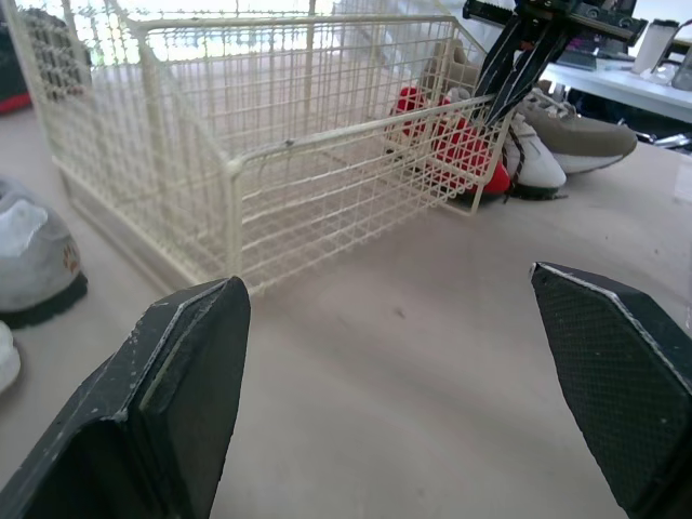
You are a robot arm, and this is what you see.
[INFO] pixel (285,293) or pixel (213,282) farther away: pixel (285,293)
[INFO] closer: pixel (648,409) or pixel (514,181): pixel (648,409)
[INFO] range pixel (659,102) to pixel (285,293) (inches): 47
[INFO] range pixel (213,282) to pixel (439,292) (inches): 8
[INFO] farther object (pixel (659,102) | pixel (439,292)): pixel (659,102)
